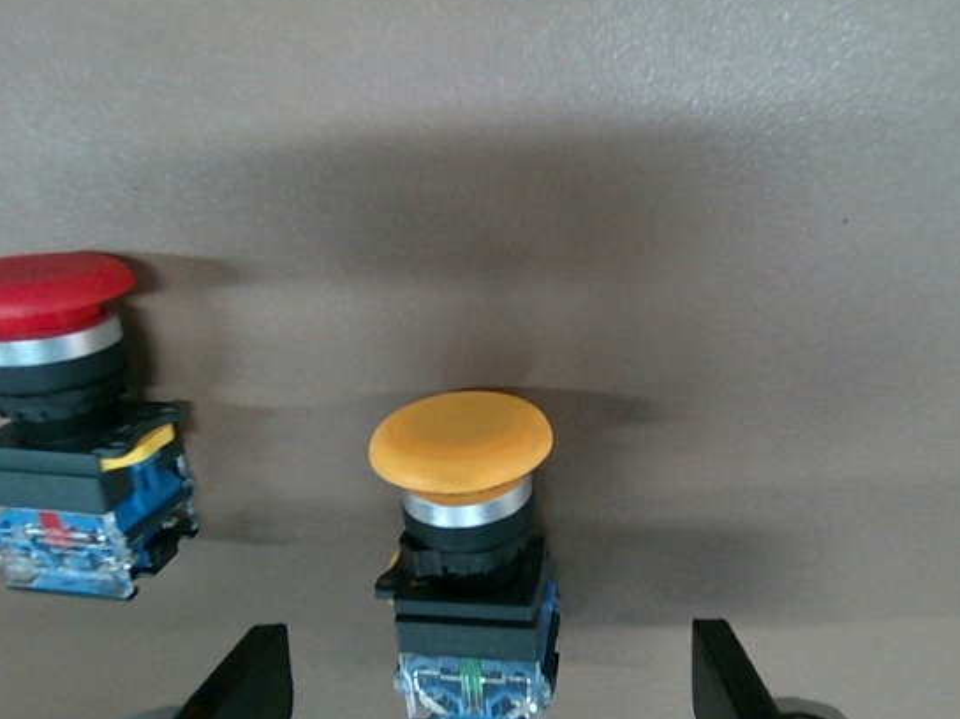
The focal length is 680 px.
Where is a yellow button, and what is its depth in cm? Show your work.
Position in the image: (455, 448)
Edges: (370, 447), (550, 447)
Apparent span = 550 - 370 = 180 px
Physical span ≈ 3.8 cm
Distance = focal length · physical span / apparent span = 680 · 3.8 / 180 = 14.4 cm
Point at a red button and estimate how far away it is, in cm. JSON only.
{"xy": [41, 295], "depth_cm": 14.3}
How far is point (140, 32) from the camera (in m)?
0.14
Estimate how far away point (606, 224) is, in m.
0.15
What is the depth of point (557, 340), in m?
0.16
